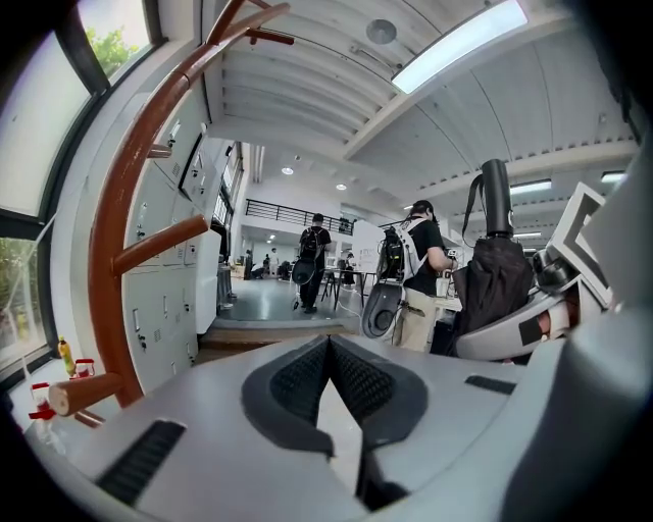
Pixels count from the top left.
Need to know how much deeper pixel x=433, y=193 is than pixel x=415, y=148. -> about 0.84 m
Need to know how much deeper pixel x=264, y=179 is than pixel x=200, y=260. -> about 4.39 m
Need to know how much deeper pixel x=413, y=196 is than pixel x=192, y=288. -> about 1.98 m
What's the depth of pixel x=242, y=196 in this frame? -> about 5.11 m
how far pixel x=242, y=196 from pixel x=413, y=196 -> about 5.58 m
